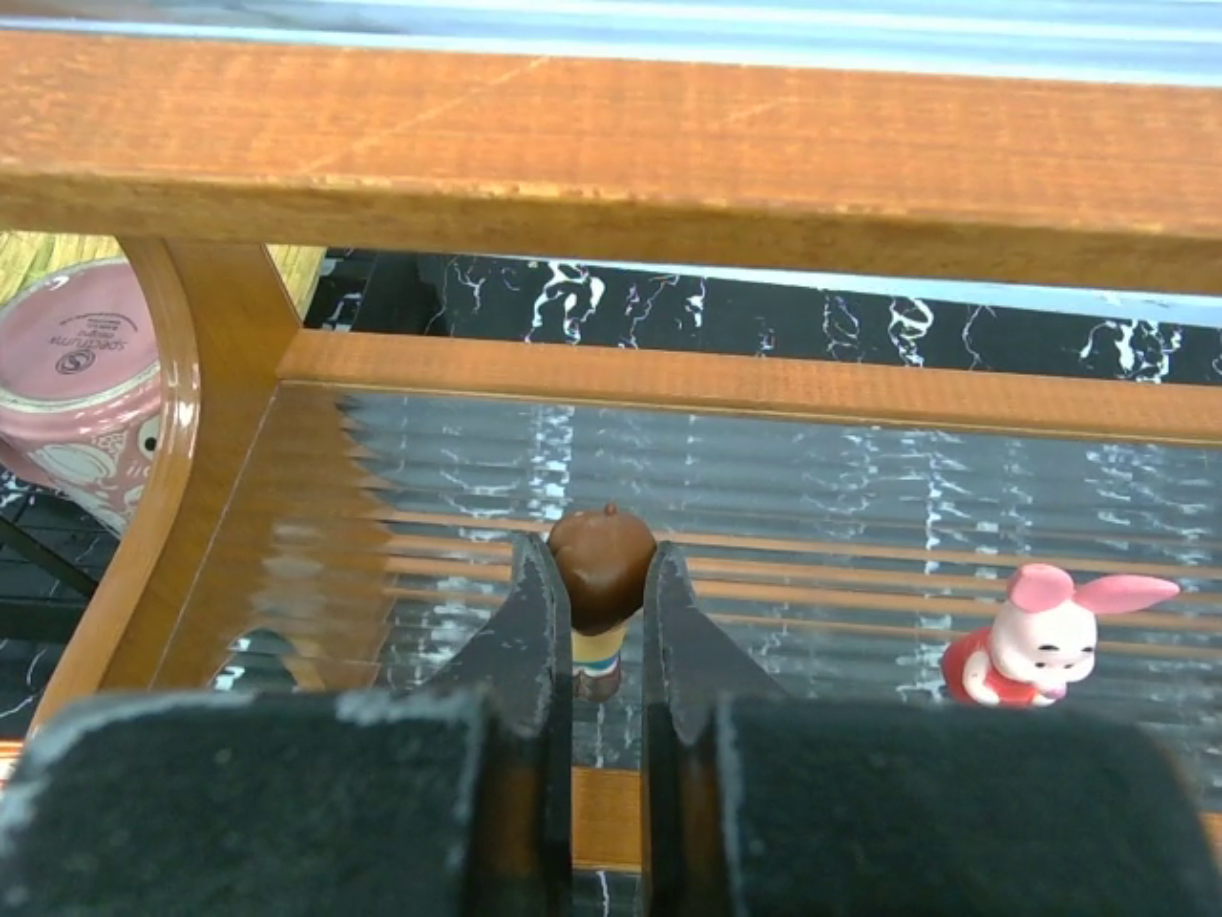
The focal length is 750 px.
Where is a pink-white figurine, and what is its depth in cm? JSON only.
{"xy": [1020, 660], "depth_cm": 15.2}
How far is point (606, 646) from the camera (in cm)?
15.0
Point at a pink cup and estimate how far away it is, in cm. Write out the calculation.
Pixel: (79, 342)
Edges: (80, 264), (80, 505)
Apparent size = 505 − 264 = 241 px
Actual size ≈ 8.8 cm
Distance from the camera = focal length × actual size / apparent size = 750 × 8.8 / 241 = 27.4 cm
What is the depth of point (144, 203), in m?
0.07
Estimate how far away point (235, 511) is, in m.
0.20
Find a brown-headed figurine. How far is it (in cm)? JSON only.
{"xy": [604, 545], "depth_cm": 13.3}
